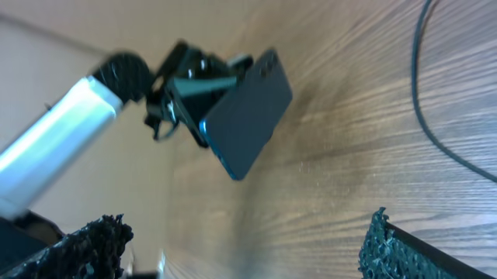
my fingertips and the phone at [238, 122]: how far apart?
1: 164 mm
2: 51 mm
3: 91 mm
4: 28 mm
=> 1
